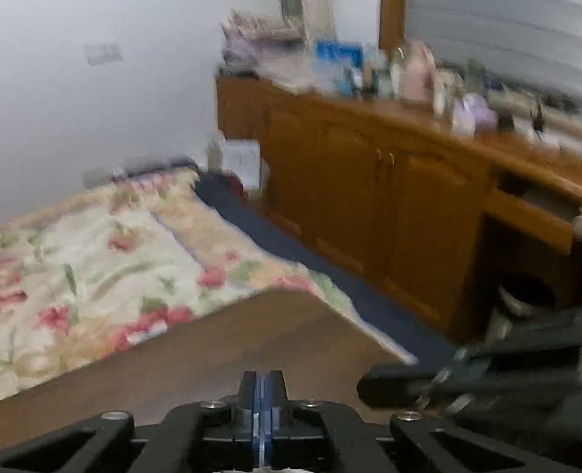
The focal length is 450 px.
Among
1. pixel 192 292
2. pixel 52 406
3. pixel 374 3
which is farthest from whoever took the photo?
pixel 374 3

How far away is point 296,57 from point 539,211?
1.282m

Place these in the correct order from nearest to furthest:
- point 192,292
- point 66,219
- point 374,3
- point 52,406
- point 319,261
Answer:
point 52,406 → point 192,292 → point 319,261 → point 66,219 → point 374,3

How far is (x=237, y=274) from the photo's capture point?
0.993 meters

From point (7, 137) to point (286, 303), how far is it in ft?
5.655

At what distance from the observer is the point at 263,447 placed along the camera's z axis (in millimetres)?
97

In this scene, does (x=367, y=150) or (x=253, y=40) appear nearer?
(x=367, y=150)

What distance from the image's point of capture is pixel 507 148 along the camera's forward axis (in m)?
1.178

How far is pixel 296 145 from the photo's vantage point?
1.806 m

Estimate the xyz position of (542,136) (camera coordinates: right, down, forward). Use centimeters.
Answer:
(82.0, -34.0, 127.9)

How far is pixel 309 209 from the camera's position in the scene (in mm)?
1861

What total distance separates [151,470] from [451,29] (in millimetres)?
1860

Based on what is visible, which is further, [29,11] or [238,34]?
[238,34]

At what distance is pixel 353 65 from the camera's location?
1.738 m

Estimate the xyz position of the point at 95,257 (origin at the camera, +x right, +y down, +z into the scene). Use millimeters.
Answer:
(-475, 46, 1025)

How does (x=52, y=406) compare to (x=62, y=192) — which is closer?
(x=52, y=406)

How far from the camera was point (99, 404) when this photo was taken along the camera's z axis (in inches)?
13.34

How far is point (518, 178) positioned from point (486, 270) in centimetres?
34.0

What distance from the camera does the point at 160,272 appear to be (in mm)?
985

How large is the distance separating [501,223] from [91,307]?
1163mm

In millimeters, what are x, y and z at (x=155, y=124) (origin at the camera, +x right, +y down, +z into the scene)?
(-641, -548, 2057)

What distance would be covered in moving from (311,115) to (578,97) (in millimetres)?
992

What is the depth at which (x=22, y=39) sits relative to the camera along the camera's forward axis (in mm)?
1494
